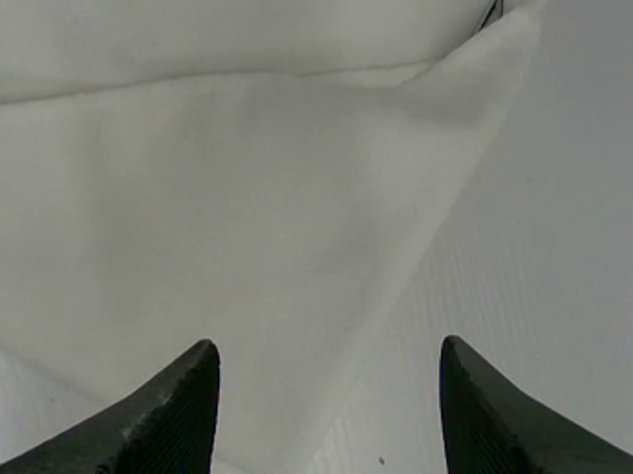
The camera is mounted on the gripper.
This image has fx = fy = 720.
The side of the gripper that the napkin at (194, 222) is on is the left.
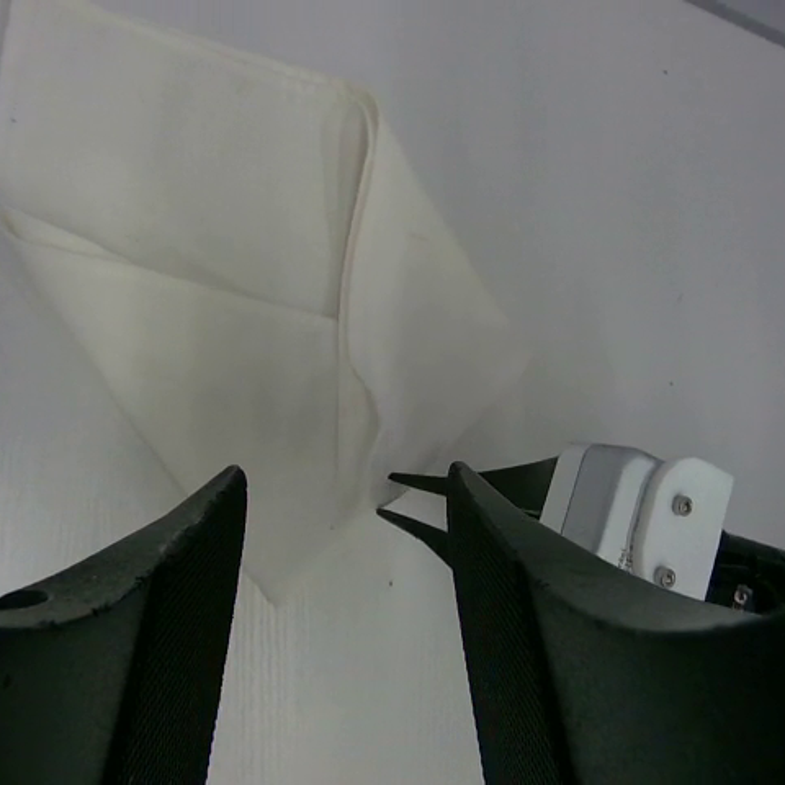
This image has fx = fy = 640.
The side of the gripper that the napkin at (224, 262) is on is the left.
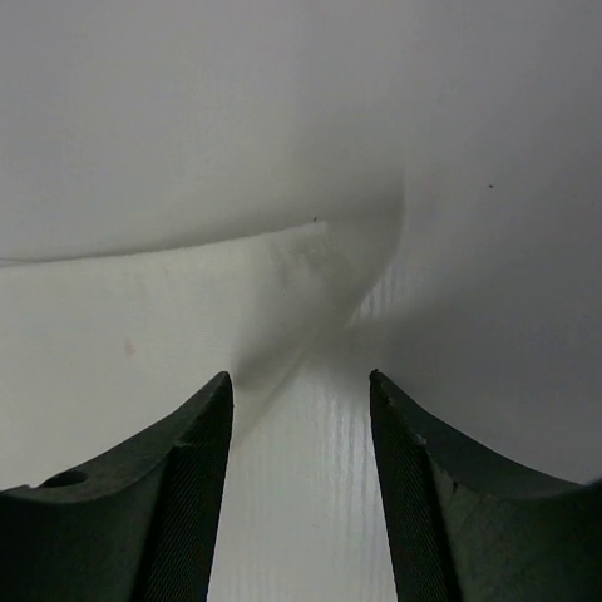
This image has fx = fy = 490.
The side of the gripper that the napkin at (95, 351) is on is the left.
